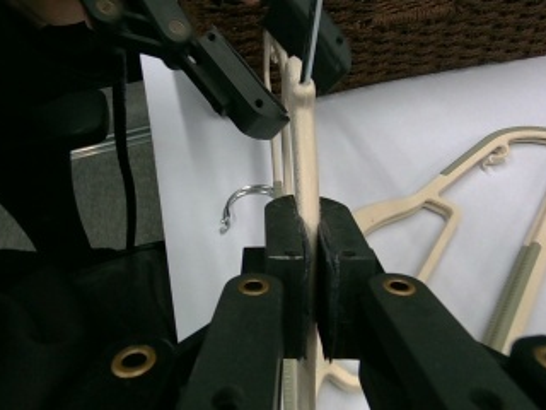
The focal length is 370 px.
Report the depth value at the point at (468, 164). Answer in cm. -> 29.9 centimeters
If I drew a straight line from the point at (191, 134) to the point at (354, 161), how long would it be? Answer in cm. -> 15.4 centimeters
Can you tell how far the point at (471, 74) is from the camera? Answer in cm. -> 39.2 centimeters
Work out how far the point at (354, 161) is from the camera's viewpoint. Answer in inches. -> 12.5 inches
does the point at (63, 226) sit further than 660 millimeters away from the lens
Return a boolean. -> False
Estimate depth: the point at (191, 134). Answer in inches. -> 13.9 inches
